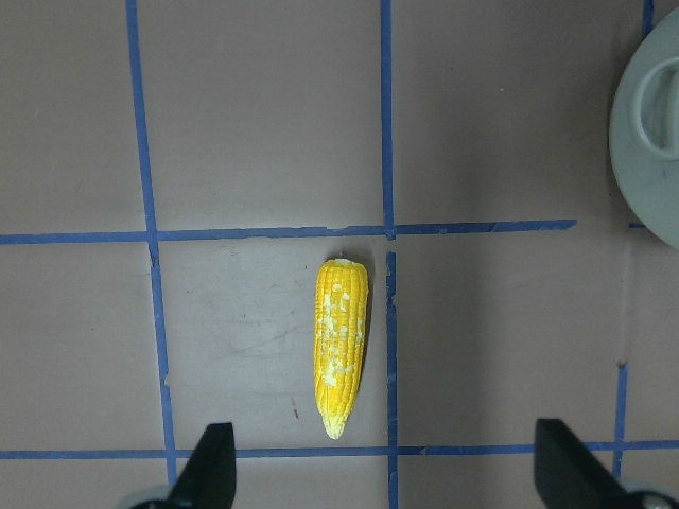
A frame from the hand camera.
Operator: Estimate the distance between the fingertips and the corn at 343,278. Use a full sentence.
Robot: The distance from the fingertips to the corn at 343,278 is 29.1 cm.
